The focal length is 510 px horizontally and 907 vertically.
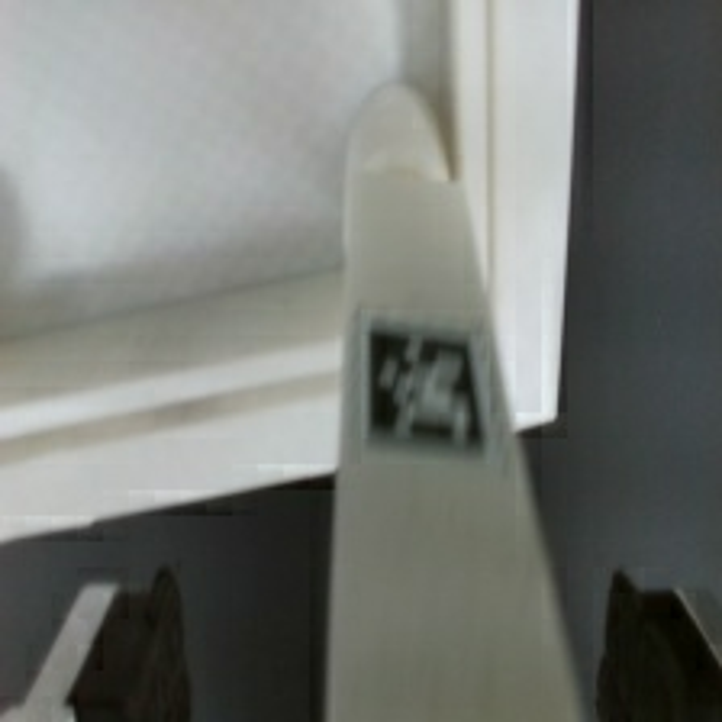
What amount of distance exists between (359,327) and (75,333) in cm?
12.7

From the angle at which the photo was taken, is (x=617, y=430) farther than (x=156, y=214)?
Yes

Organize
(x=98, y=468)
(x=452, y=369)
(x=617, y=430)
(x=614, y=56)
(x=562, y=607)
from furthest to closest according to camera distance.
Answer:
(x=562, y=607)
(x=617, y=430)
(x=98, y=468)
(x=614, y=56)
(x=452, y=369)

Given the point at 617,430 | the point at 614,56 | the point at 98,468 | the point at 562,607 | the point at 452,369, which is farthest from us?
the point at 562,607

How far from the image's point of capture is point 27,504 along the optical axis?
18.7 centimetres

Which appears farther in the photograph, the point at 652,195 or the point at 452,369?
the point at 652,195

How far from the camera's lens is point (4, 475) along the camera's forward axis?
18.3cm

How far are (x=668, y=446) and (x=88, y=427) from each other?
0.761 ft

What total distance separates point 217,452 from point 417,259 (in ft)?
0.311

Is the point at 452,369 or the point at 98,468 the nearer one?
the point at 452,369

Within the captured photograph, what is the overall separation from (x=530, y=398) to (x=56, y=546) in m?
0.214

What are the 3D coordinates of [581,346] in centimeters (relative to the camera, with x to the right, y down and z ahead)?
(8.4, -0.2, 20.0)

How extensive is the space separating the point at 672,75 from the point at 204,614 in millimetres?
236

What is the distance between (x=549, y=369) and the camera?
0.552 ft

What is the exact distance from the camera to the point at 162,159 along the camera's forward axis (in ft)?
0.555

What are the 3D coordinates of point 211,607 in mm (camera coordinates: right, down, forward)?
(-77, 71, 254)

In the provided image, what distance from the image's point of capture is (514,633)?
0.075m

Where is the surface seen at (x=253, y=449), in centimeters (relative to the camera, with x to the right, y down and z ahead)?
(-4.0, 1.9, 18.1)

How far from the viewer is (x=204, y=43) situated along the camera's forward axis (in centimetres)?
15.6

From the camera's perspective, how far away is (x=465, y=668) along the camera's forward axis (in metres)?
0.072

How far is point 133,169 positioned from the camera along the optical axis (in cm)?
17.0

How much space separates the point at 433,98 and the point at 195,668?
211 millimetres

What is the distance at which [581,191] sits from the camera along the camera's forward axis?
6.94 inches
